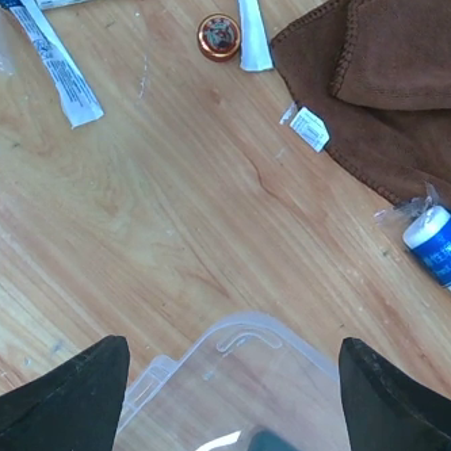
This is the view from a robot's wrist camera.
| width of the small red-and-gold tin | 24 millimeters |
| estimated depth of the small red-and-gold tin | 305 millimeters |
